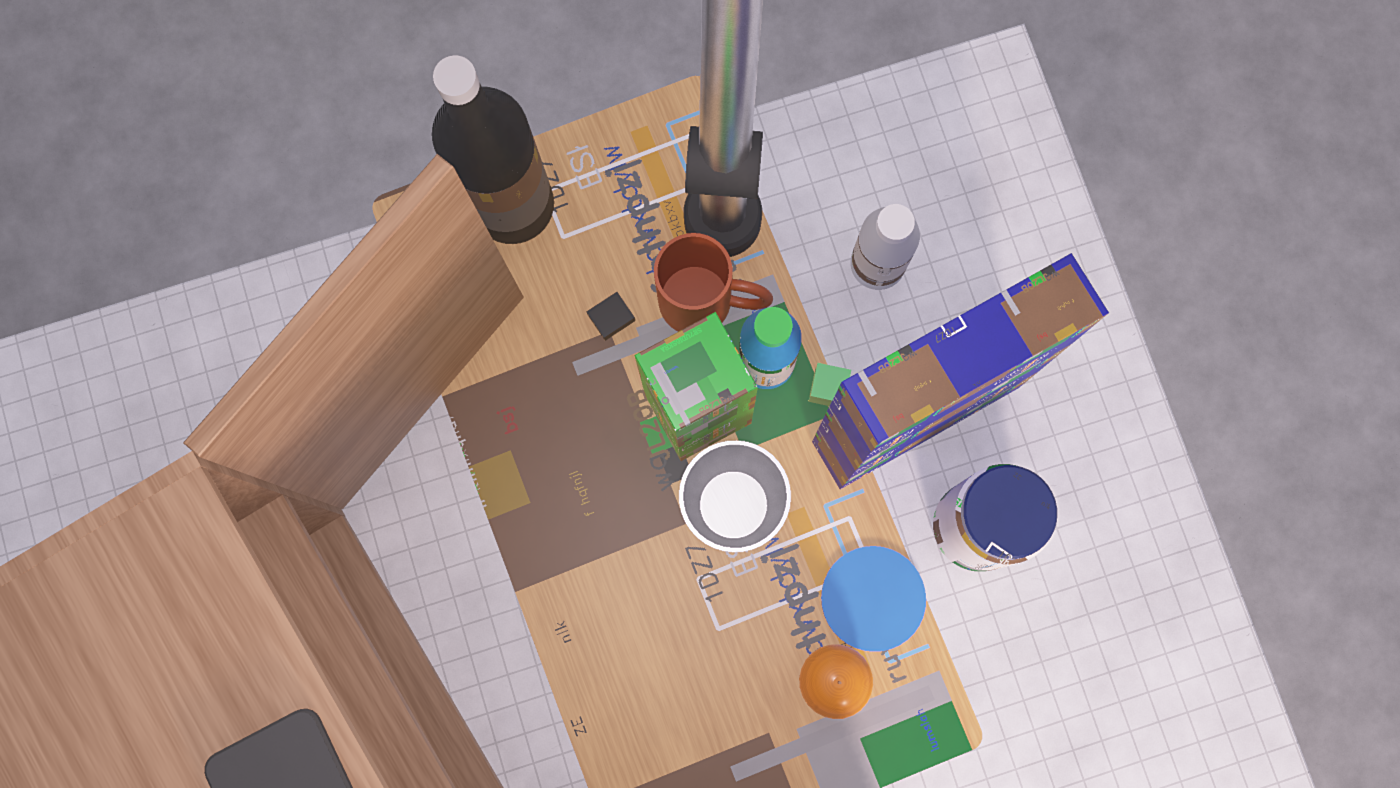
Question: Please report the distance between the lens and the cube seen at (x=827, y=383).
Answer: 125 centimetres

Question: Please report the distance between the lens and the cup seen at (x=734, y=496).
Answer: 126 centimetres

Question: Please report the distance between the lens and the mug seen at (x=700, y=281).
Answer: 130 centimetres

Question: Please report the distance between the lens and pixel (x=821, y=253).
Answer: 130 centimetres

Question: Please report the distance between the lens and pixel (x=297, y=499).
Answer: 112 centimetres

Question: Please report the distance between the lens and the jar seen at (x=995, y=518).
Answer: 112 centimetres

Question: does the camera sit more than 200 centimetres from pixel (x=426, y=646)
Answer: no

